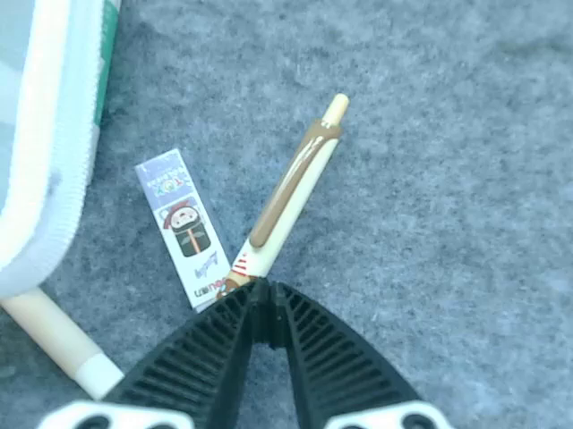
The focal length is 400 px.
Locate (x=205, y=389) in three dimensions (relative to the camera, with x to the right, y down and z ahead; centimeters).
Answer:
(-1.8, 3.5, 8.2)

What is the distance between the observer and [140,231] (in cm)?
14.6

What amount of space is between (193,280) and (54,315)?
0.176 feet

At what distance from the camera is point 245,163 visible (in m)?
0.146

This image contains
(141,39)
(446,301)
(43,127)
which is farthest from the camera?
(141,39)

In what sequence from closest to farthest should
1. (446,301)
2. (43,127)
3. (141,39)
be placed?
(43,127), (446,301), (141,39)

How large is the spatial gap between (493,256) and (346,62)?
8.4 cm

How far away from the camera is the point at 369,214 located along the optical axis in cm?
13.8

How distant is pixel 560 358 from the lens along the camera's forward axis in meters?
0.125

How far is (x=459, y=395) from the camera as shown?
127 mm

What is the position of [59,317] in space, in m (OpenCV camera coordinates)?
(-0.082, 0.035, 0.139)

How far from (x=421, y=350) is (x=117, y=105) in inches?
5.53

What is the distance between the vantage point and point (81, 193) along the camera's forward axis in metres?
0.108

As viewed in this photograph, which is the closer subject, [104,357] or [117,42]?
[104,357]

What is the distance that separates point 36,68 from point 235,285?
0.256 feet

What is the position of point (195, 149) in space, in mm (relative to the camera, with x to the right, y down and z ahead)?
(-37, -24, 149)

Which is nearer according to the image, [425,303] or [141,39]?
[425,303]

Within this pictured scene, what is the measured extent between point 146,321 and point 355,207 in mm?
83

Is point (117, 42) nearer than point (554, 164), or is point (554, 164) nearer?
point (554, 164)

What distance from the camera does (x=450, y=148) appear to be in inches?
5.42

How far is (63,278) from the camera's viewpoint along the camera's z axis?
5.79 inches

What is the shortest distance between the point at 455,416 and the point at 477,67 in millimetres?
116

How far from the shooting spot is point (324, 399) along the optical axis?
0.261ft
